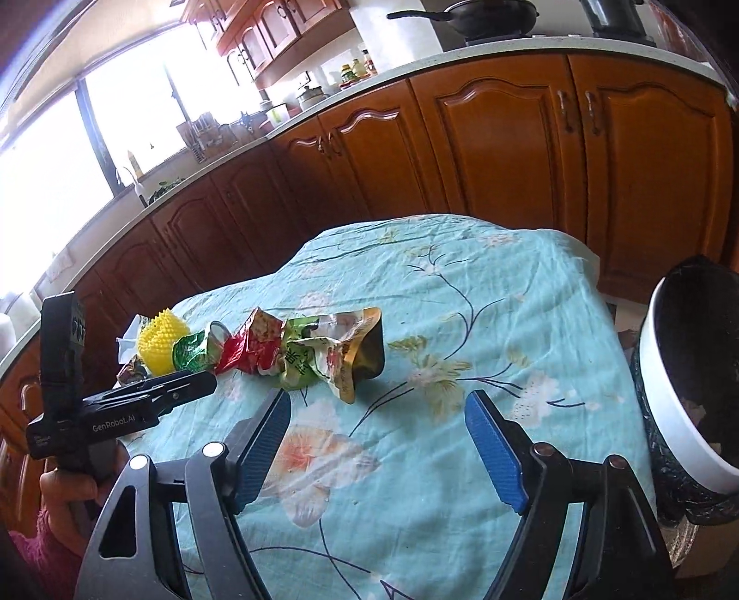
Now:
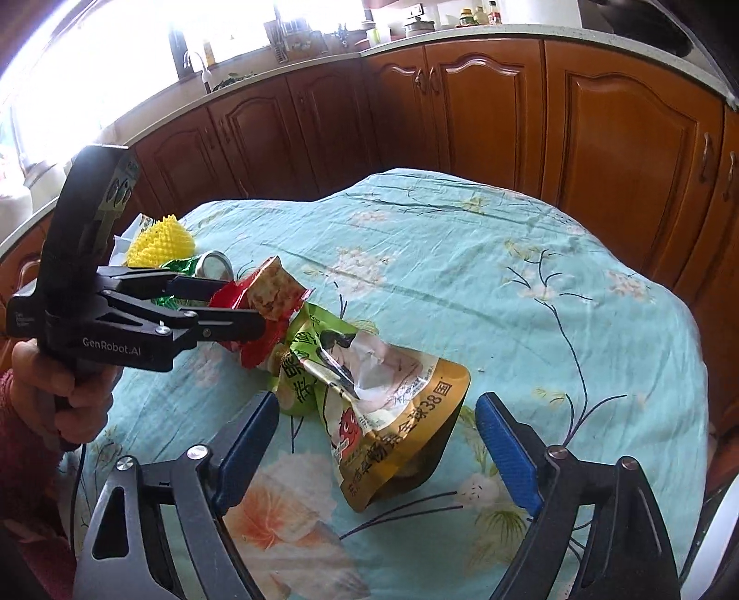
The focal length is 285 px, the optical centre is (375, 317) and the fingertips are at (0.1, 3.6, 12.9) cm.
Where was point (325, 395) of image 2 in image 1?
[314, 357]
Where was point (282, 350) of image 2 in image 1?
[281, 355]
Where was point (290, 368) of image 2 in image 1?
[290, 357]
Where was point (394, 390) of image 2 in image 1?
[347, 333]
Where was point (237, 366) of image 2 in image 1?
[256, 381]
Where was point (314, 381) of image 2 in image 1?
[306, 357]
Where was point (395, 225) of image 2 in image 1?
[331, 269]
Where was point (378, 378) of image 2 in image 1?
[338, 333]
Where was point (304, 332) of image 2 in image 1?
[293, 335]
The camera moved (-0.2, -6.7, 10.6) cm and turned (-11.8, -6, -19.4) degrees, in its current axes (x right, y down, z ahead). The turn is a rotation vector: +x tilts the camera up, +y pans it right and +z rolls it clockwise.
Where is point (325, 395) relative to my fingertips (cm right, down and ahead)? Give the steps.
Match in image 1: (314, 357)
Lens distortion: small
Without the rotation = (314, 357) rotated by (11.8, 6, 19.4) degrees = (344, 282)
Disparity in y = 282 - 395 = -113 px
Pixels from centre = 282 - 317 = -35 px
Depth = (focal length * move down - pixels from centre * move ahead) / disparity = (285 * (-6.7) - (-35) * 10.6) / (-113) = (-1909.5 - (-371)) / (-113) = -1538.5 / (-113) = 13.6 cm
Right of the camera: about -2.5 cm
Down from the camera: about 3.9 cm
Offset = (right, down, depth) - fingertips = (-2.5, 3.9, 13.6) - (0.1, 3.6, 12.9) = (-2.6, 0.3, 0.7) cm
Would closing now pinch that exact spot? maybe
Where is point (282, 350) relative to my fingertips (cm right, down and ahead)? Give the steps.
Match in image 1: (281, 355)
Lens distortion: small
Without the rotation = (281, 355) rotated by (11.8, 6, 19.4) degrees = (315, 269)
Disparity in y = 269 - 350 = -81 px
Pixels from centre = 269 - 317 = -48 px
Depth = (focal length * move down - pixels from centre * move ahead) / disparity = (285 * (-6.7) - (-48) * 10.6) / (-81) = (-1909.5 - (-508.8)) / (-81) = -1400.7 / (-81) = 17.3 cm
Right of the camera: about -5.9 cm
Down from the camera: about 2.1 cm
Offset = (right, down, depth) - fingertips = (-5.9, 2.1, 17.3) - (0.1, 3.6, 12.9) = (-6.0, -1.5, 4.4) cm
Would closing now pinch that exact spot? no
